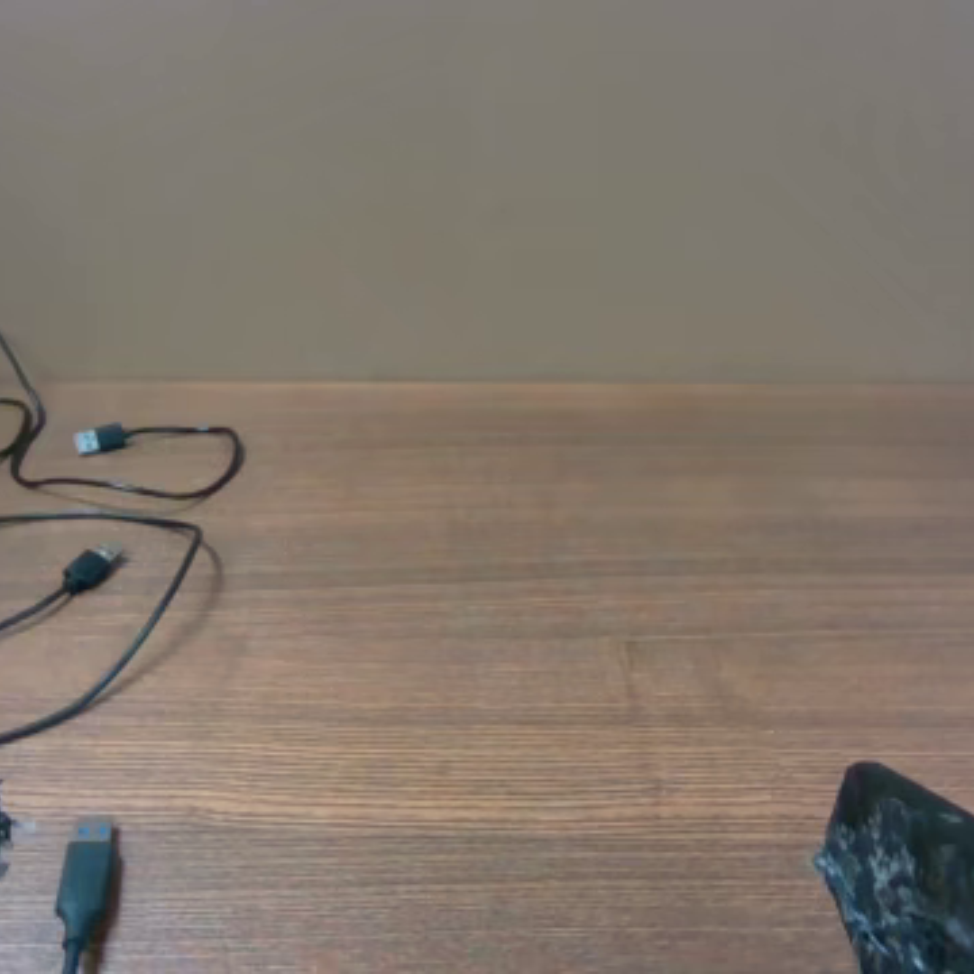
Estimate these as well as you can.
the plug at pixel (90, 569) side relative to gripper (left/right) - left
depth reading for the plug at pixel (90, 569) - 42.1 cm
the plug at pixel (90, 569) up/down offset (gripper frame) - down: 14.8 cm
